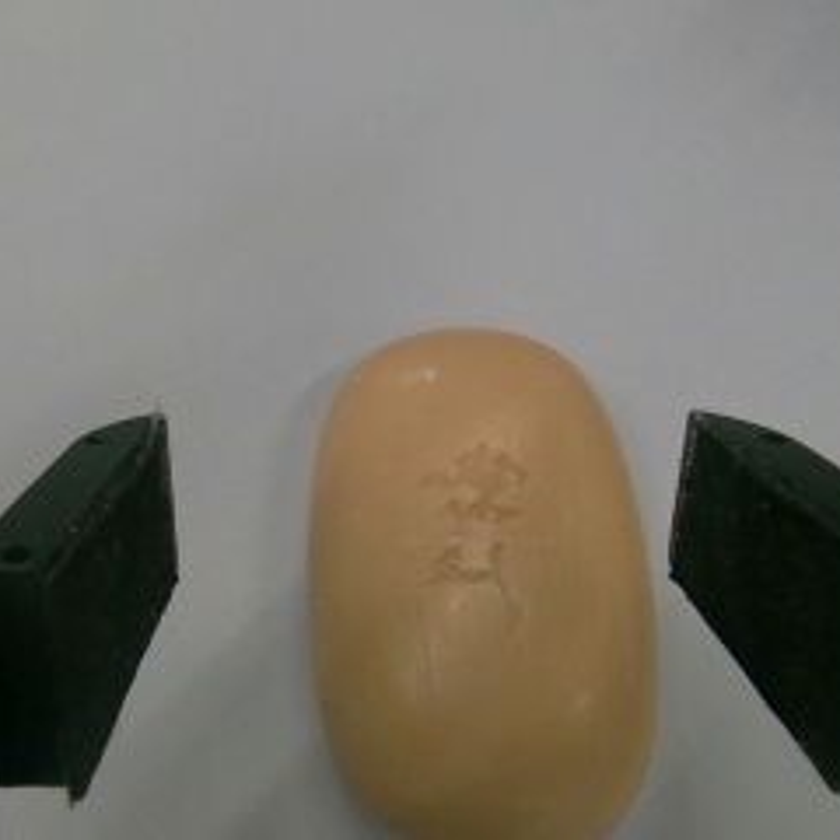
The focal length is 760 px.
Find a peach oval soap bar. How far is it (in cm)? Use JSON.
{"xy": [484, 579], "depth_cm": 12.2}
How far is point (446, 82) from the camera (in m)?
0.21
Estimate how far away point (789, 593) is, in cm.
7.7
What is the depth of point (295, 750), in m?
0.13
